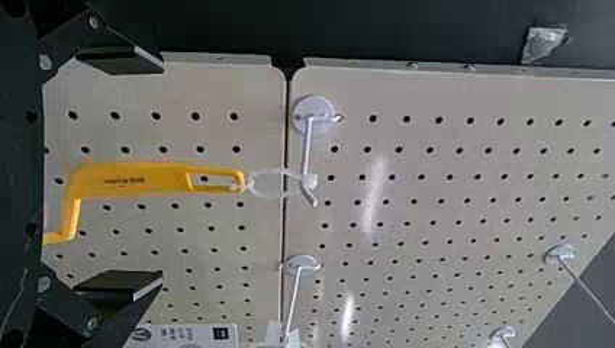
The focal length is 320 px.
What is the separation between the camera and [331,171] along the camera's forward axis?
0.921 feet

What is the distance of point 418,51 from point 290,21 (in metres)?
0.109

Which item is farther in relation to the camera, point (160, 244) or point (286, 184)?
point (160, 244)

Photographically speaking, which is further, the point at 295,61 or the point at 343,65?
the point at 295,61

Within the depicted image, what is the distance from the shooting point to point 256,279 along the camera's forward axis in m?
0.348

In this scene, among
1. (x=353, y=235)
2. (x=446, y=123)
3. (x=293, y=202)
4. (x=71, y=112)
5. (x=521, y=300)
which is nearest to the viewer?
(x=71, y=112)

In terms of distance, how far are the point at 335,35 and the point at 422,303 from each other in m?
0.349

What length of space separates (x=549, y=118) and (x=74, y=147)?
1.299ft

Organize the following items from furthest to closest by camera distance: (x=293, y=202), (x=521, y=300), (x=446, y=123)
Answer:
(x=521, y=300)
(x=293, y=202)
(x=446, y=123)

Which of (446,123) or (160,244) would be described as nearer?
(446,123)

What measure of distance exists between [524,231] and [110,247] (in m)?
0.438

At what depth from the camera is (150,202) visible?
0.277 metres

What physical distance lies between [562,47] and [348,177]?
0.218 metres

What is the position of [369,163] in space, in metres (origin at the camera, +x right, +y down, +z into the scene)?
(0.055, -0.009, 0.280)

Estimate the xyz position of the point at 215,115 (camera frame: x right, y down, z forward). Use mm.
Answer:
(-71, -44, 240)

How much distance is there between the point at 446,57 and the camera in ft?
0.873

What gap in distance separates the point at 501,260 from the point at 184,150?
1.236 feet

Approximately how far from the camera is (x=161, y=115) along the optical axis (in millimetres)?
236

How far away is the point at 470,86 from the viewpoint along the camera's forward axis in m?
0.250

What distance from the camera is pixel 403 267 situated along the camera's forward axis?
36.5 centimetres

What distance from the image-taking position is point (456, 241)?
0.350 metres

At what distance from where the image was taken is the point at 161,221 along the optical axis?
0.289 m

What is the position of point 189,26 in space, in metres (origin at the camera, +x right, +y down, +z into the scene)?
(-0.088, -0.109, 0.232)
